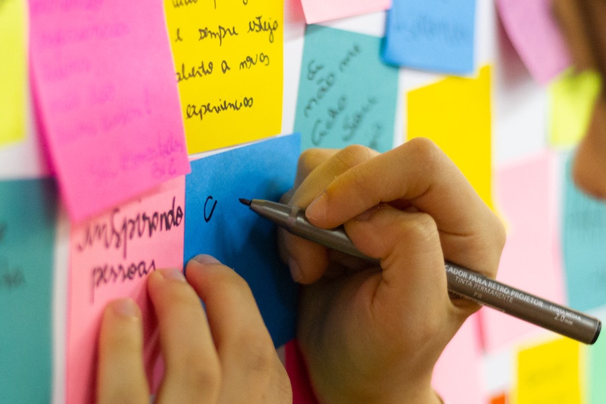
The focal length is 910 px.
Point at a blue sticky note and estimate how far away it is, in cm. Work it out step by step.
Location: (242, 223)
Edges: (230, 151), (277, 345)
Size in pixels = √((277 − 230)² + (345 − 151)²) = 200 px
Actual size ≈ 7.8 cm
Depth = focal length × actual size ÷ size in pixels = 910 × 7.8 ÷ 200 = 35.5 cm
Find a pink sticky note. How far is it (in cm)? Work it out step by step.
Location: (526, 243)
Edges: (514, 340), (539, 154)
Size in pixels = √((539 − 514)² + (340 − 154)²) = 188 px
Actual size ≈ 10.3 cm
Depth = focal length × actual size ÷ size in pixels = 910 × 10.3 ÷ 188 = 49.9 cm
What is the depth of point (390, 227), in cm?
33.3
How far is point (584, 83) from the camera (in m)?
0.513
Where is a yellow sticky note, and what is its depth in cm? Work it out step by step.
Location: (457, 124)
Edges: (438, 82), (492, 206)
Size in pixels = √((492 − 438)² + (206 − 82)²) = 135 px
Actual size ≈ 6.7 cm
Depth = focal length × actual size ÷ size in pixels = 910 × 6.7 ÷ 135 = 45.2 cm
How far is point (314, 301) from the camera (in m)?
0.381
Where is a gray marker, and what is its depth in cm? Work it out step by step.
Location: (455, 279)
Edges: (242, 201), (598, 333)
Size in pixels = √((598 − 242)² + (333 − 201)²) = 380 px
Actual size ≈ 14.7 cm
Depth = focal length × actual size ÷ size in pixels = 910 × 14.7 ÷ 380 = 35.2 cm
